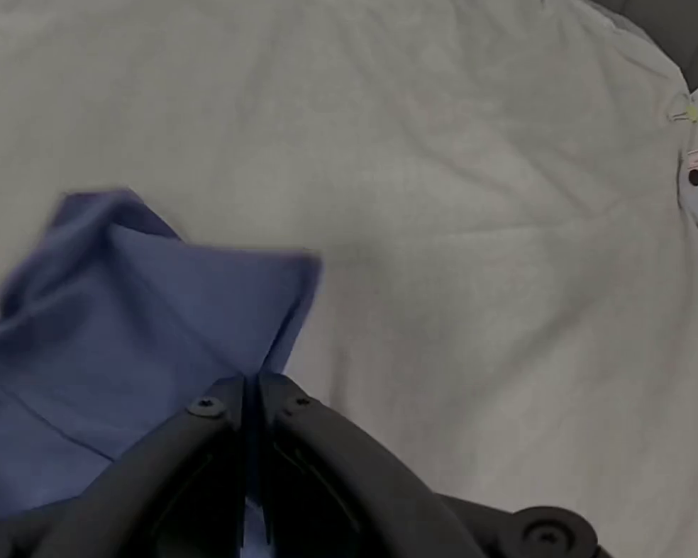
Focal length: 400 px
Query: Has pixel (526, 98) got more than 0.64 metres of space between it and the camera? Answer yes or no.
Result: no
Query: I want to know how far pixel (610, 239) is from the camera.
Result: 0.245 metres
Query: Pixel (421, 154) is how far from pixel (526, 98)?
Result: 0.135 metres
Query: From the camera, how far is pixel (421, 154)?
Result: 0.258 metres
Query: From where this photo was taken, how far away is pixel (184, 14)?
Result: 0.321 metres
